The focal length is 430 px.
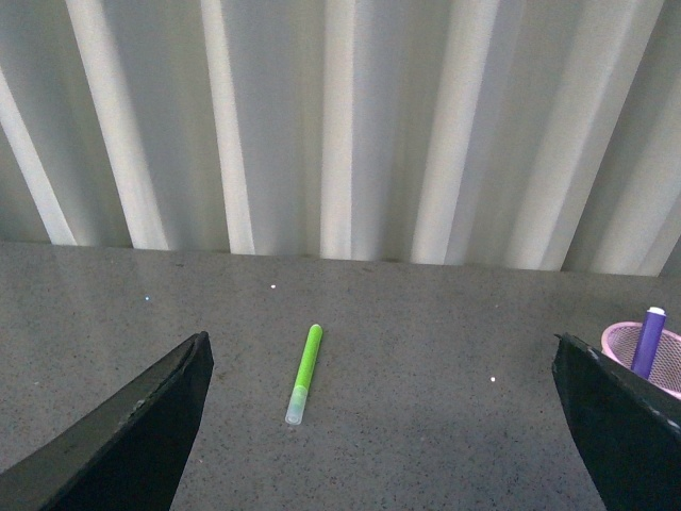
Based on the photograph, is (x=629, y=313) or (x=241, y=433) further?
(x=629, y=313)

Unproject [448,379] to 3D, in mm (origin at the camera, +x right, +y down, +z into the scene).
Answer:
(120, 131, 471)

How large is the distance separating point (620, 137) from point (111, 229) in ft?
2.638

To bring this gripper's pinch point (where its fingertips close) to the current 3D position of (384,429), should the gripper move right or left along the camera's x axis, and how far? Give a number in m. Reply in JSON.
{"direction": "right", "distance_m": 0.034}

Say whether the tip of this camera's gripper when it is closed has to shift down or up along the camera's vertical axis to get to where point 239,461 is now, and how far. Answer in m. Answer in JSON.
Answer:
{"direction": "down", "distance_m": 0.157}

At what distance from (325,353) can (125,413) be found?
436 mm

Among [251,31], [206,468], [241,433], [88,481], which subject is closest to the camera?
[88,481]

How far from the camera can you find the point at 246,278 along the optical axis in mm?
626

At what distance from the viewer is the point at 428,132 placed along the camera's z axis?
0.586 metres

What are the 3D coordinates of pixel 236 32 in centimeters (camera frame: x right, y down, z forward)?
(-12.1, -26.9, 49.4)

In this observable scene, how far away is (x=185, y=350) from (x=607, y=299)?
0.678 metres

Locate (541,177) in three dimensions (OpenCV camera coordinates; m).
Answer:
(0.289, -0.122, 0.609)

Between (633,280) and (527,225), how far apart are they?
0.196 metres

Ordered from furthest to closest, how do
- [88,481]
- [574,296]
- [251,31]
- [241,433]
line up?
[574,296] > [251,31] > [241,433] > [88,481]

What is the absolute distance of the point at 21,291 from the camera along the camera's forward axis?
1.889ft

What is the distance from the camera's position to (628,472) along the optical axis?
0.077 metres

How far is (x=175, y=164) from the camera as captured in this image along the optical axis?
0.637 m

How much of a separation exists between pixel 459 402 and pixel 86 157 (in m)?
0.631

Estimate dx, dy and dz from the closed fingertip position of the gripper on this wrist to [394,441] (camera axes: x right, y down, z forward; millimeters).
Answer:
(42, 149, 300)

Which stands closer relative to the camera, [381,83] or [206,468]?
[206,468]

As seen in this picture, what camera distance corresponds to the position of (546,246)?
65.3 cm

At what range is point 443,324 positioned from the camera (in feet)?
1.820

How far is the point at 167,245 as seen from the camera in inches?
26.87

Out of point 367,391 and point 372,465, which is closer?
point 372,465

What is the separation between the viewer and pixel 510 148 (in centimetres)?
60.4

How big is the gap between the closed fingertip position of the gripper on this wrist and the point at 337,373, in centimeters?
38.5

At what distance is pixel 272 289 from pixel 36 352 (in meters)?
0.288
